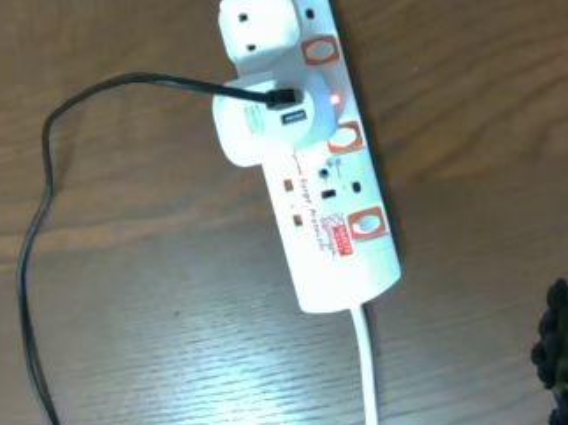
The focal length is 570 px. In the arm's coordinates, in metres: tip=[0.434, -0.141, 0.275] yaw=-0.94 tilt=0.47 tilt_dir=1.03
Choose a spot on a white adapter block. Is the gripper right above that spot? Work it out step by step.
White adapter block: at (301, 139)
Spot straight below the gripper: (316, 203)
Offset right in the image ~ -0.007 m
Offset up in the image ~ 0.039 m
Image right, in the arm's axes = (cos(yaw), sin(yaw)) = (cos(-0.94), sin(-0.94)) = (0.590, -0.808)
Image up, in the arm's axes = (-sin(yaw), cos(yaw)) = (0.808, 0.590)
Move = offset right * image right + offset up * image up = -0.007 * (0.590, -0.808) + 0.039 * (0.808, 0.590) = (0.027, 0.029) m
Goal = tip + move = (0.434, -0.141) + (0.027, 0.029) = (0.461, -0.112) m
Length of the move = sqrt(0.027**2 + 0.029**2) = 0.040 m
Lined up (within 0.02 m)? 0.040 >= 0.02, so no
